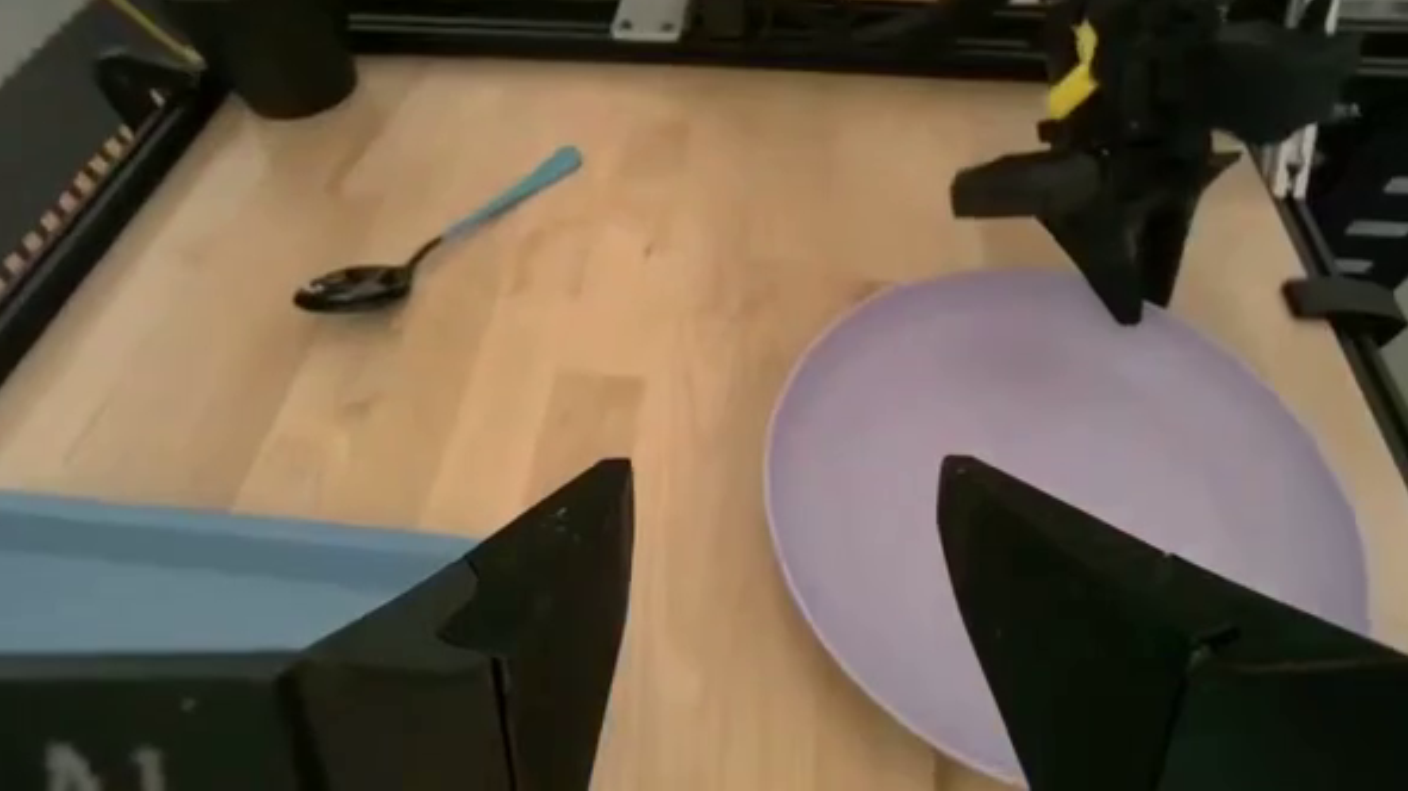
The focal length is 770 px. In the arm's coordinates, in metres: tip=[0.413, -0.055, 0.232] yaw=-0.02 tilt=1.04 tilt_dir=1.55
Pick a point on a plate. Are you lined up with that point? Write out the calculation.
Plate: at (980, 363)
Where the gripper would land, going straight down: below the picture
Gap right in the picture: about 0.134 m
Gap up in the picture: about 0.211 m
Picture right, in the arm's axes = (cos(yaw), sin(yaw)) = (cos(-0.02), sin(-0.02)) = (1.000, -0.020)
Picture up, in the arm's axes = (-sin(yaw), cos(yaw)) = (0.020, 1.000)
Move = gap right * picture right + gap up * picture up = 0.134 * (1.000, -0.020) + 0.211 * (0.020, 1.000) = (0.138, 0.208) m
Goal = tip + move = (0.413, -0.055) + (0.138, 0.208) = (0.551, 0.153) m
Length of the move = sqrt(0.138^2 + 0.208^2) = 0.250 m
Lined up (within 0.02 m)? 0.250 >= 0.02, so no
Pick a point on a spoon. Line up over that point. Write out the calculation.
Spoon: at (370, 287)
Where the gripper would land, going straight down: below the picture
Gap right in the picture: about -0.204 m
Gap up in the picture: about 0.258 m
Picture right, in the arm's axes = (cos(yaw), sin(yaw)) = (cos(-0.02), sin(-0.02)) = (1.000, -0.020)
Picture up, in the arm's axes = (-sin(yaw), cos(yaw)) = (0.020, 1.000)
Move = gap right * picture right + gap up * picture up = -0.204 * (1.000, -0.020) + 0.258 * (0.020, 1.000) = (-0.199, 0.262) m
Goal = tip + move = (0.413, -0.055) + (-0.199, 0.262) = (0.214, 0.207) m
Length of the move = sqrt((-0.199)^2 + 0.262^2) = 0.329 m
Lined up already (within 0.02 m)? 0.329 >= 0.02, so no
